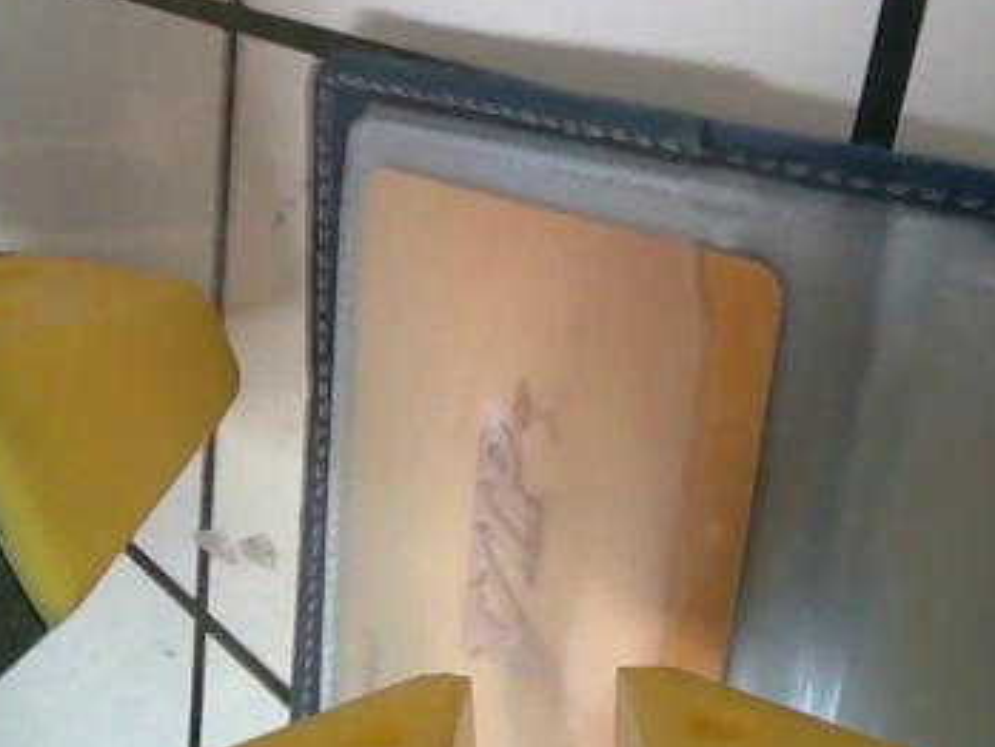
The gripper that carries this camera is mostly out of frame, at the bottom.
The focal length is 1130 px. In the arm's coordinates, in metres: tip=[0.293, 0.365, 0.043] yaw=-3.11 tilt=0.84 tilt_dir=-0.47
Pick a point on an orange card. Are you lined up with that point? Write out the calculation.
Orange card: at (551, 446)
Spot straight below the gripper: (697, 654)
Offset right in the picture ≈ -0.017 m
Offset up in the picture ≈ 0.019 m
Picture right, in the arm's axes = (cos(yaw), sin(yaw)) = (cos(-3.11), sin(-3.11)) = (-1.000, -0.032)
Picture up, in the arm's axes = (-sin(yaw), cos(yaw)) = (0.032, -1.000)
Move = offset right * picture right + offset up * picture up = -0.017 * (-1.000, -0.032) + 0.019 * (0.032, -1.000) = (0.018, -0.018) m
Target = tip + move = (0.293, 0.365) + (0.018, -0.018) = (0.311, 0.347) m
Distance to move = sqrt(0.018^2 + (-0.018)^2) = 0.025 m
Lined up (within 0.02 m)? 0.025 >= 0.02, so no
